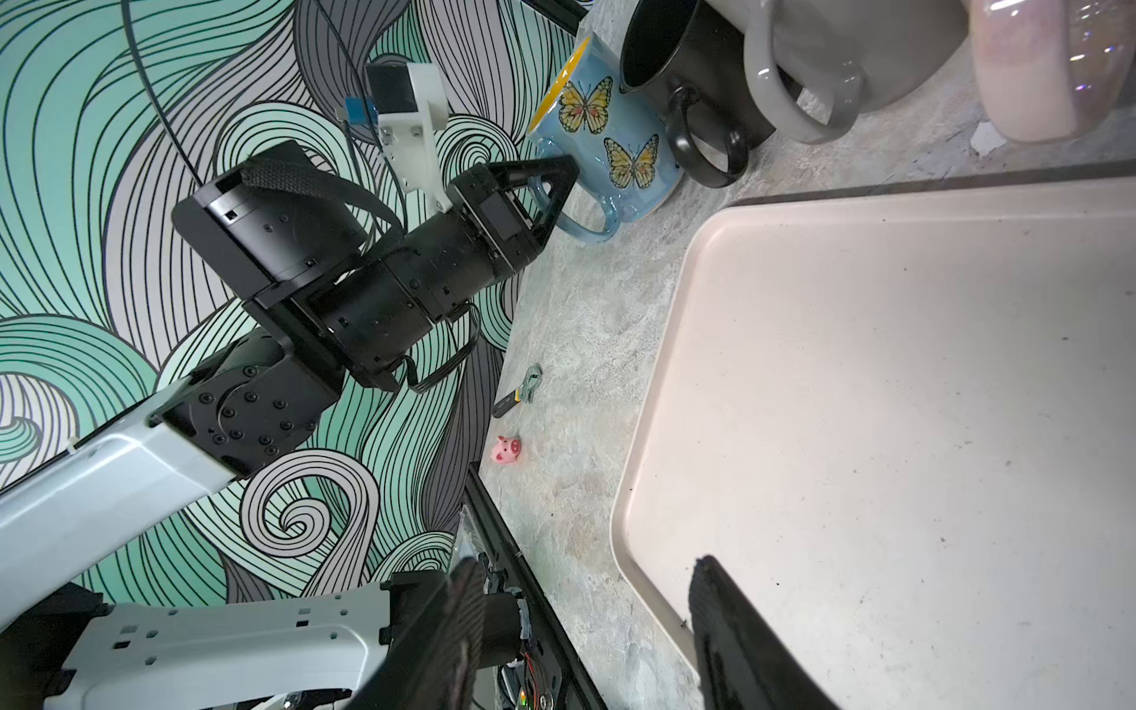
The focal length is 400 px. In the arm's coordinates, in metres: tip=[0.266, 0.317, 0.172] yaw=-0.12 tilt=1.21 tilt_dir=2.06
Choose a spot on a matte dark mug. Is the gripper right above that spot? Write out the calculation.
Matte dark mug: at (680, 57)
Where the gripper would land: (892, 563)
Gap right in the picture ≈ -0.005 m
Gap up in the picture ≈ 0.249 m
Picture right, in the arm's axes = (cos(yaw), sin(yaw)) = (cos(-0.12), sin(-0.12)) = (0.993, -0.120)
Picture up, in the arm's axes = (-sin(yaw), cos(yaw)) = (0.120, 0.993)
Move = gap right * picture right + gap up * picture up = -0.005 * (0.993, -0.120) + 0.249 * (0.120, 0.993) = (0.025, 0.248) m
Goal = tip + move = (0.266, 0.317) + (0.025, 0.248) = (0.291, 0.565) m
Distance to move = sqrt(0.025^2 + 0.248^2) = 0.249 m
Lined up (within 0.02 m)? 0.249 >= 0.02, so no
